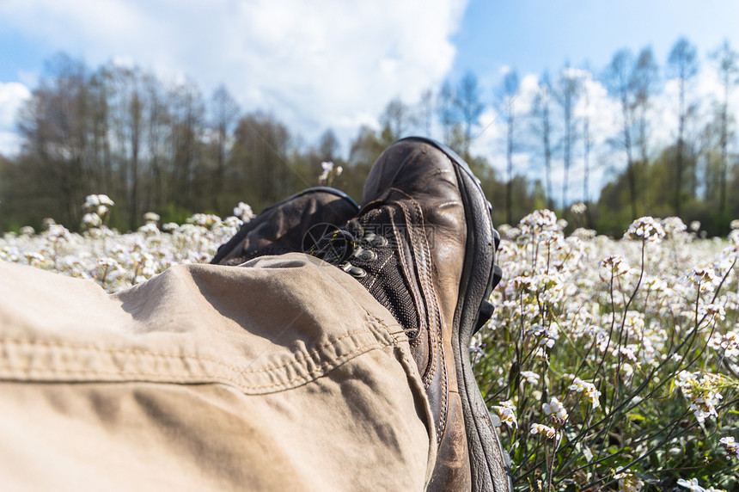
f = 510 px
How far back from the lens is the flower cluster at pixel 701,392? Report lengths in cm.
32.9 cm

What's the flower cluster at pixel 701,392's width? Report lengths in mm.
34 mm

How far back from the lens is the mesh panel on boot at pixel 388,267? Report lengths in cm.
33.6 cm

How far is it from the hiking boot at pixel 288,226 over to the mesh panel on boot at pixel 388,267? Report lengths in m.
0.194 m

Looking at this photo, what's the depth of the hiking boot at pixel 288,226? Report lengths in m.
0.503 m

